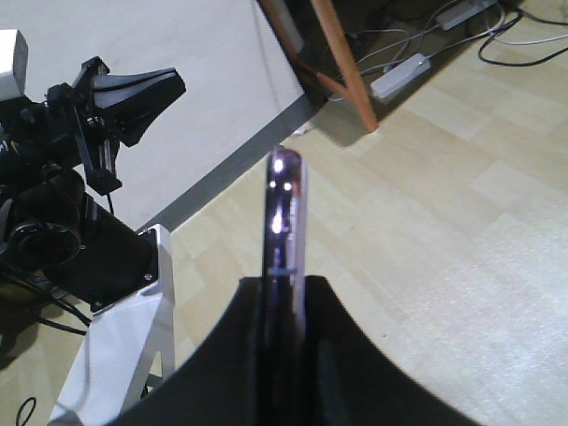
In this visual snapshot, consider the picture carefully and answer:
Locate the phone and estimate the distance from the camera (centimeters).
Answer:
(284, 219), 10.4 centimeters

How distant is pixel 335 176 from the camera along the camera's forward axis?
1.53 metres

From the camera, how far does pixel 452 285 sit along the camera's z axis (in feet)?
3.83

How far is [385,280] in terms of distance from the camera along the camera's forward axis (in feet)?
4.10

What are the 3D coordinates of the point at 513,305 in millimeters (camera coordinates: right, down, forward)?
(530, 214, 1084)

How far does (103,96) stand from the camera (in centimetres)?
38.3

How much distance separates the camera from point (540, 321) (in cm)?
104.3

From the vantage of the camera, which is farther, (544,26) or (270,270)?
(544,26)

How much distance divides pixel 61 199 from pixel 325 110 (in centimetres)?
142.4

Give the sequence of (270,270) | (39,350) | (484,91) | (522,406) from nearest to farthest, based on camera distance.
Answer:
(270,270)
(522,406)
(484,91)
(39,350)

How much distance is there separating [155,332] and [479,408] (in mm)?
795

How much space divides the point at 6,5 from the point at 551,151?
4.791 feet

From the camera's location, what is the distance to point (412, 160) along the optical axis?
4.723ft

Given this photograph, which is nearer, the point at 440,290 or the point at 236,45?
the point at 440,290

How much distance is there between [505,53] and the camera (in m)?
1.53

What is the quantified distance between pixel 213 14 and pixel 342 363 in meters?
1.47

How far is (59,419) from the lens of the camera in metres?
0.46

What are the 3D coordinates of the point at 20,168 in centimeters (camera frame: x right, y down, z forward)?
(-21.5, -3.7, 37.8)
